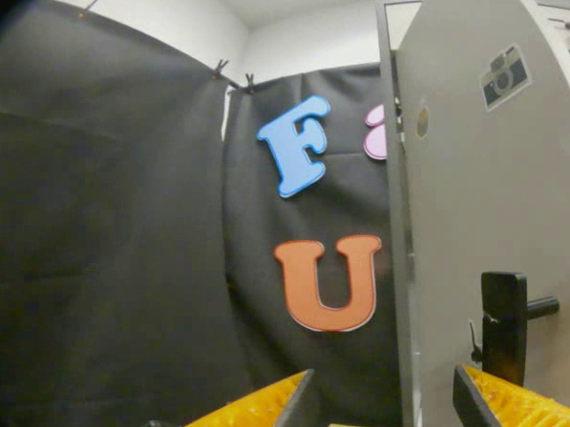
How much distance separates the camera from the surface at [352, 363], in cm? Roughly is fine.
The camera is 78 centimeters from the surface at [352, 363].

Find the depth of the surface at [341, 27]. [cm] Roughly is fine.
133 centimeters, roughly.

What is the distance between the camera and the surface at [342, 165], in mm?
876 millimeters.

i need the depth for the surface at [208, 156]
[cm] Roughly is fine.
It's 91 centimeters away.

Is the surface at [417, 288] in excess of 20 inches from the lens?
no

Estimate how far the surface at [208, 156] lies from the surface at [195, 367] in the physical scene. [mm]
Estimated: 677 millimeters.

